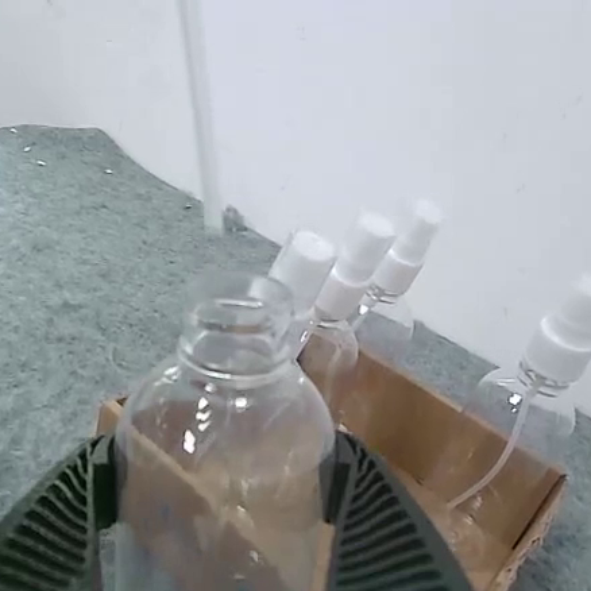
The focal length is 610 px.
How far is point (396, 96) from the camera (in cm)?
47.9
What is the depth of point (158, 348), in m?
0.387
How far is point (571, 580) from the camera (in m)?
0.296
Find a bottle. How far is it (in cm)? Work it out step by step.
Position in the image: (226, 435)
Edges: (116, 460), (331, 460)
Apparent size = 331 - 116 = 215 px
Real size ~ 4.3 cm
Distance from the camera = focal length * real size / apparent size = 610 * 4.3 / 215 = 12.2 cm
